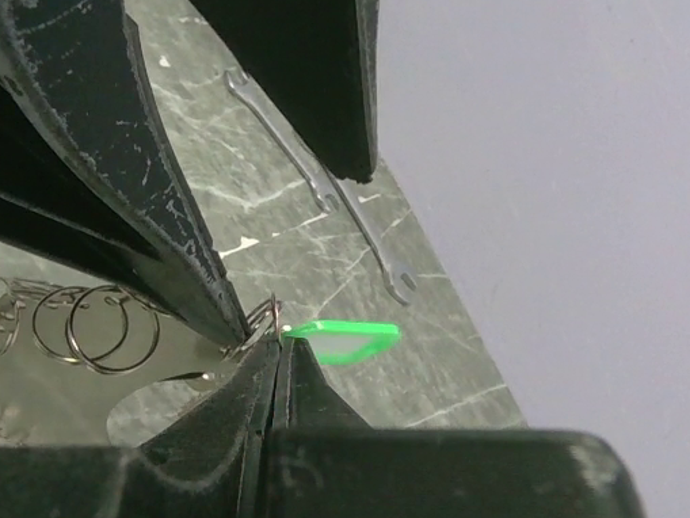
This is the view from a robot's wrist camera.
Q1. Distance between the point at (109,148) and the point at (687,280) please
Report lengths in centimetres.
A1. approx. 64.0 centimetres

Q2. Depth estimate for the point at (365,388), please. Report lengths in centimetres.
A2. approx. 53.4 centimetres

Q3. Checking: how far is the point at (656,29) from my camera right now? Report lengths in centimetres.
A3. approx. 56.3 centimetres

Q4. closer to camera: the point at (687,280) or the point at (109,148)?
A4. the point at (109,148)

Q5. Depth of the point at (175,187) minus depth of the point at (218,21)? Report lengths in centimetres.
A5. approx. -5.9 centimetres

